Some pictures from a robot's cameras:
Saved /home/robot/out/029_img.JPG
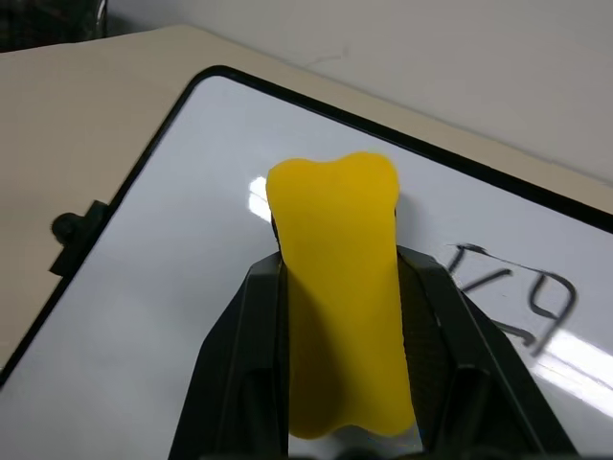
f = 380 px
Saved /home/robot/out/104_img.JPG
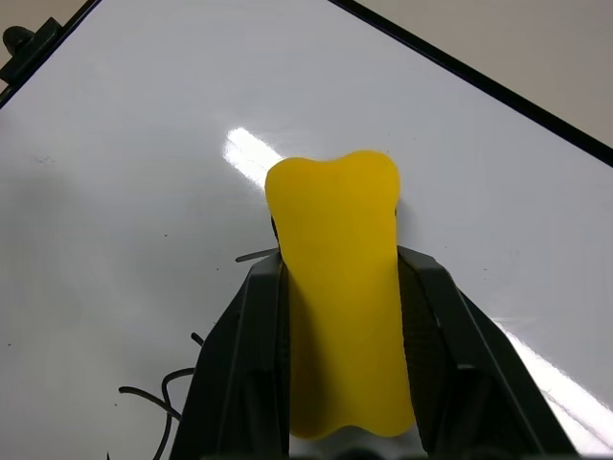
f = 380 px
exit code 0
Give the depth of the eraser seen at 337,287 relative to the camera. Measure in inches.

~3.5 inches.

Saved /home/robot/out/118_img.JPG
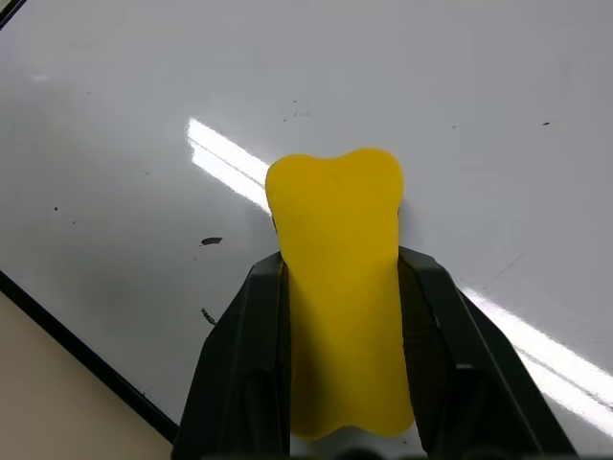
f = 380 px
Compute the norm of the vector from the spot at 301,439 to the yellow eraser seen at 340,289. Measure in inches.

~1.6 inches.

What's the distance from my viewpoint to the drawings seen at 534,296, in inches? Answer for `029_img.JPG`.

~4.1 inches.

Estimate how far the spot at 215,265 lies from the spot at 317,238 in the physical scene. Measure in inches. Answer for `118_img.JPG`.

~1.5 inches.

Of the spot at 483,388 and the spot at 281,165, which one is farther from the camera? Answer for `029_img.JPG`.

The spot at 281,165.

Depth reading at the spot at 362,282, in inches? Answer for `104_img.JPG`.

~3.5 inches.

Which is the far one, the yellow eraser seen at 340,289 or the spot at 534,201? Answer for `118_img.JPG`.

The spot at 534,201.

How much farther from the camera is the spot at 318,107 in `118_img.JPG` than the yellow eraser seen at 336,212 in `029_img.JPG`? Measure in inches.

1.1 inches.

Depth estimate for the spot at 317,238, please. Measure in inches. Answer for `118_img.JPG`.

~3.6 inches.

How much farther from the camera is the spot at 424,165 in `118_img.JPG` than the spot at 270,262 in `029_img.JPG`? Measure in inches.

0.9 inches.

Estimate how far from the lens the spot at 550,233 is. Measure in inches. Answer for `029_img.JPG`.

~4.2 inches.

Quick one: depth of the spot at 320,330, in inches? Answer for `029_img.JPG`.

~3.5 inches.

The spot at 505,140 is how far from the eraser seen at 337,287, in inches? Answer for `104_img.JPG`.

~3.0 inches.

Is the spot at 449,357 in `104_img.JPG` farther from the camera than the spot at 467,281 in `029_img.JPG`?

No.

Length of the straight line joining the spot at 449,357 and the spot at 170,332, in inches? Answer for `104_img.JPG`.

~3.5 inches.

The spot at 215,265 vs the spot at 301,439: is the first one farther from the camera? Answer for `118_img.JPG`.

Yes.

